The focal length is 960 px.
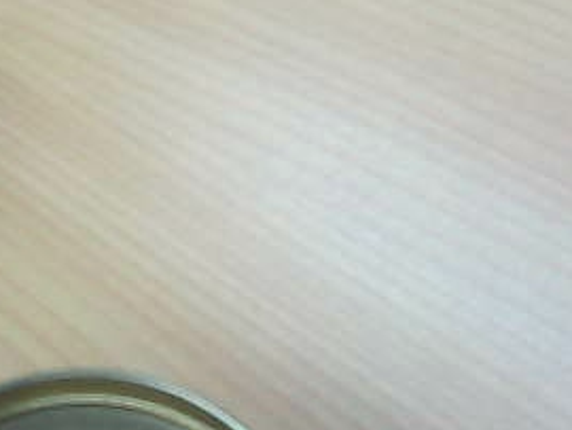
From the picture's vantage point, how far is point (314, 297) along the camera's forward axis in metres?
0.152

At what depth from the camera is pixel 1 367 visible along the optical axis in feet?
0.477

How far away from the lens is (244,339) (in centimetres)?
14.8

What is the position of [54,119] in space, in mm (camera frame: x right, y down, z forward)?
(-42, -17, 172)

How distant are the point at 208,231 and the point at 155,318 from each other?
0.018 meters

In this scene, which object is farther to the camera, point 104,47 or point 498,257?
point 104,47

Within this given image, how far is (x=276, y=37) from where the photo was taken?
0.595ft

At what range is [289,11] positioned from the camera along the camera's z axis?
0.185 m

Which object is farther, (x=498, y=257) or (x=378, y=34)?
(x=378, y=34)

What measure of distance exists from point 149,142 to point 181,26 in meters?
0.028

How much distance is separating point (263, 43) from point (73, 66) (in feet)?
0.118

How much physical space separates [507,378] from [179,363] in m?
0.048

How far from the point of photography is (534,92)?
17.4 cm

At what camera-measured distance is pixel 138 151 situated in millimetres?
168

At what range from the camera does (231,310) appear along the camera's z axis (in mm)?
151

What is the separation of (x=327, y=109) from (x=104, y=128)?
1.56 inches

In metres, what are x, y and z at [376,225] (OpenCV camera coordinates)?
(0.014, 0.002, 0.160)

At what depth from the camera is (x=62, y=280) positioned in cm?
15.4

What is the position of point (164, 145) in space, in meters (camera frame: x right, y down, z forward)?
(-0.021, -0.012, 0.168)

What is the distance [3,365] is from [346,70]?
8.0 cm

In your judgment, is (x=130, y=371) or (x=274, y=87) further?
(x=274, y=87)
